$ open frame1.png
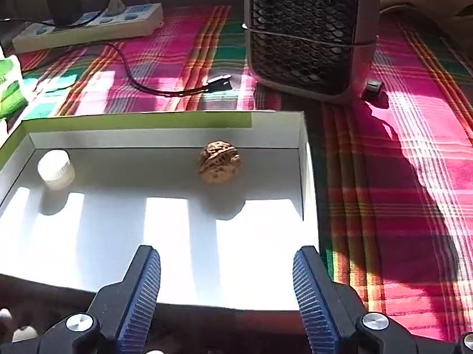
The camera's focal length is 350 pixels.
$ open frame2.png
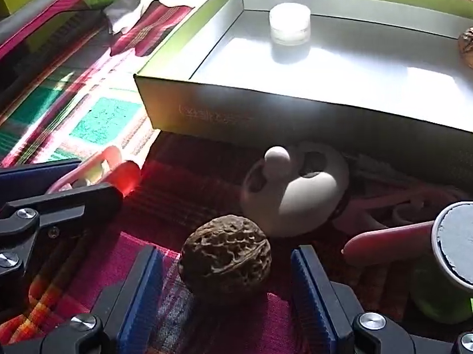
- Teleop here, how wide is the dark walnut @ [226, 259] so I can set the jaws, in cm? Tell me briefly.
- I'd say 3.2 cm.
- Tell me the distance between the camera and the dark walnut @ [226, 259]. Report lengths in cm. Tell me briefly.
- Maybe 10.9 cm.
